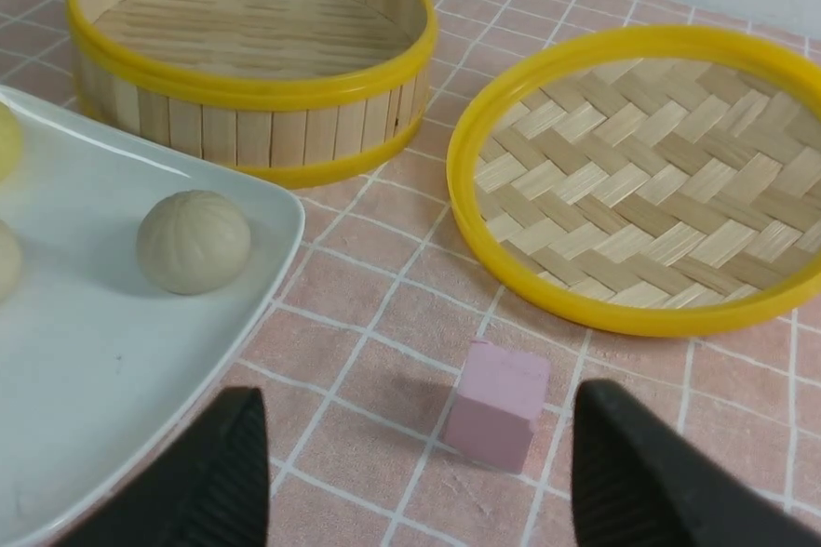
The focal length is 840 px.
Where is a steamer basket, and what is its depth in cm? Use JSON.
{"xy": [252, 29], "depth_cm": 56.7}
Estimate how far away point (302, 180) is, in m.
0.479
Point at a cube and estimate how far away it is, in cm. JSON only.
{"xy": [497, 408], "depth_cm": 33.0}
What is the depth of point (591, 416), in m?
0.106
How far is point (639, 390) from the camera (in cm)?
38.6
